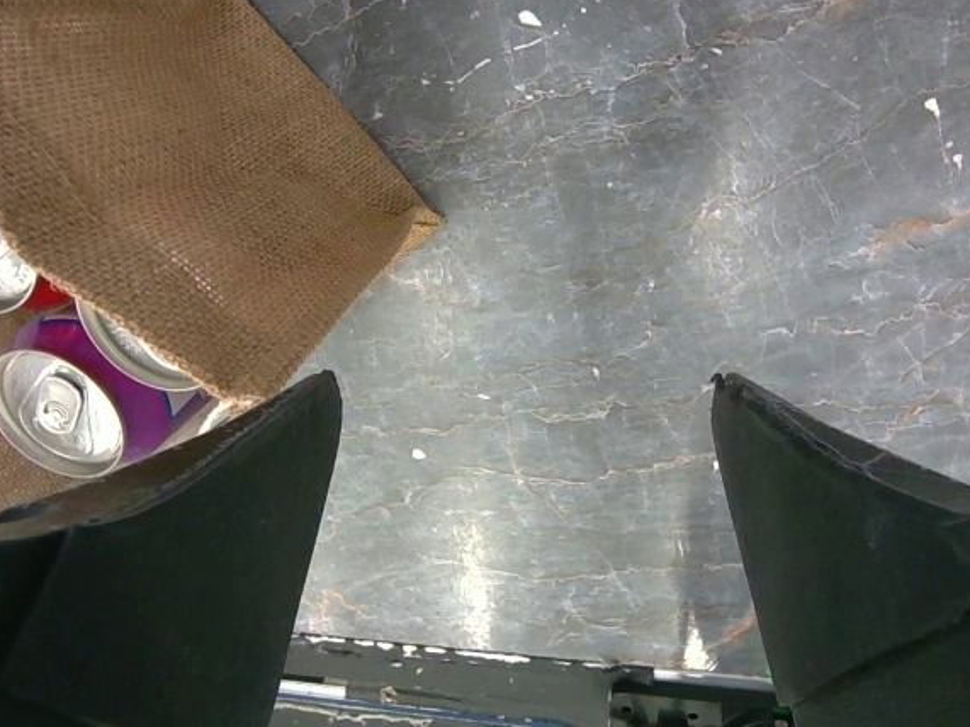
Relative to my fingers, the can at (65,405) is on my left.
